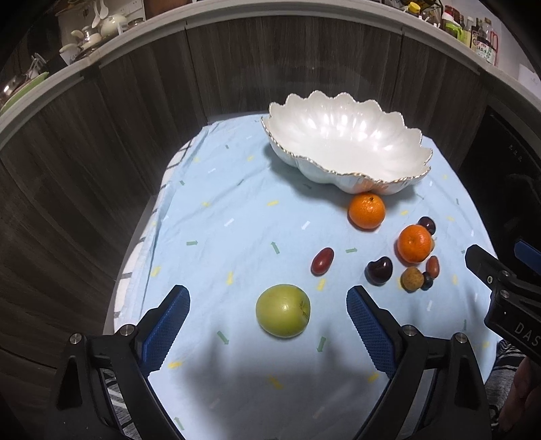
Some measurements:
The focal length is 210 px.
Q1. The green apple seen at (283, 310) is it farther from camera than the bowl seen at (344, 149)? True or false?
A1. False

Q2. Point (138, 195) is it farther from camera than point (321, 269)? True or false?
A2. True

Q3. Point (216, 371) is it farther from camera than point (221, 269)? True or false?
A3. False

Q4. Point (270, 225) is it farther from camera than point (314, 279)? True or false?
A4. True

